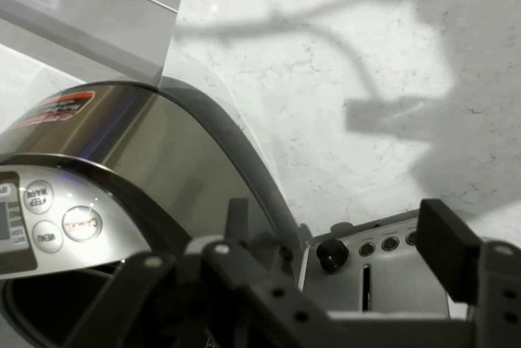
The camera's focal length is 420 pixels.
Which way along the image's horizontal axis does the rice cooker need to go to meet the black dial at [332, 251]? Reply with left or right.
right
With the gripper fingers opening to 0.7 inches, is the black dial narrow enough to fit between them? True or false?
False
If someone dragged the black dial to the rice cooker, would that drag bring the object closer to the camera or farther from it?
closer
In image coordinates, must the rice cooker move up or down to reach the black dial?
down
